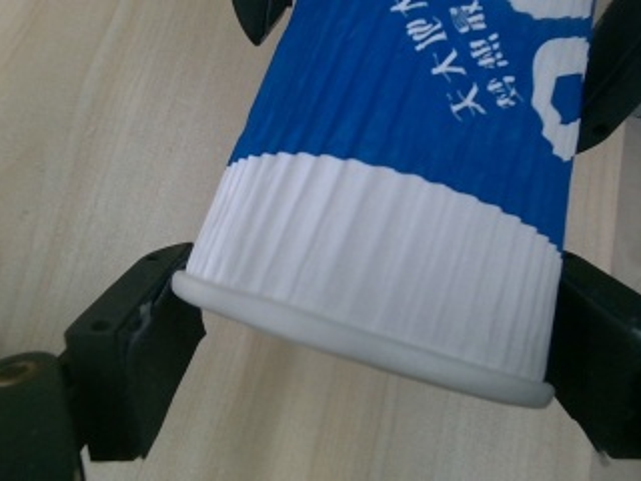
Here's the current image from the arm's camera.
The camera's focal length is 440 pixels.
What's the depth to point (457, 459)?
163 millimetres.
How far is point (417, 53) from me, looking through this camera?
54 millimetres.
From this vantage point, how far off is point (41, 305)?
152 millimetres.
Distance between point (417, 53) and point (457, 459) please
156 millimetres.
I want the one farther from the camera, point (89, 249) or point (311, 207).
Point (89, 249).
